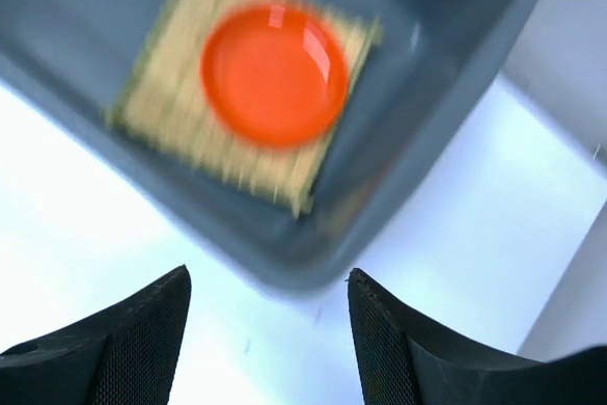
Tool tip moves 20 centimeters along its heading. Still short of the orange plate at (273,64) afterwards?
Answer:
Yes
